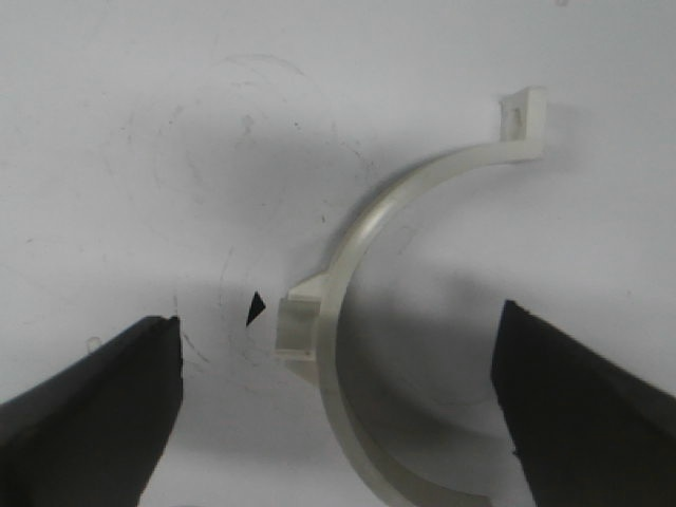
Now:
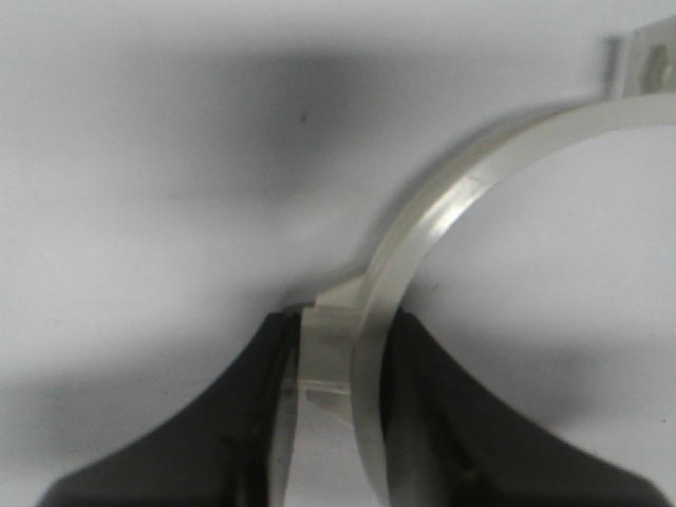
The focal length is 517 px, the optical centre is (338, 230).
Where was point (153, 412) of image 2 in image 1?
out of view
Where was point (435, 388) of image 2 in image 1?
on the gripper
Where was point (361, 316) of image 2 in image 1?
moved
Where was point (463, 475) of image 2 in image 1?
on the gripper
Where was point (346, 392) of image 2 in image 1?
moved
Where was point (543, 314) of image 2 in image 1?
out of view
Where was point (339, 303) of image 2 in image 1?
moved
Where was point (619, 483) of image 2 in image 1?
on the gripper
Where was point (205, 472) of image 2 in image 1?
on the gripper
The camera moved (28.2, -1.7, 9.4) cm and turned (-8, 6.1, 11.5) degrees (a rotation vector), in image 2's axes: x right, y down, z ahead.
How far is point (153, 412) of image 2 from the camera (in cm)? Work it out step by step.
In image 1: out of view, so can't triangulate
Depth ~ 12.5 cm
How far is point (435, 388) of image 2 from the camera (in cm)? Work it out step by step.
In image 1: it moves with the camera, so can't triangulate
Depth ~ 8.5 cm
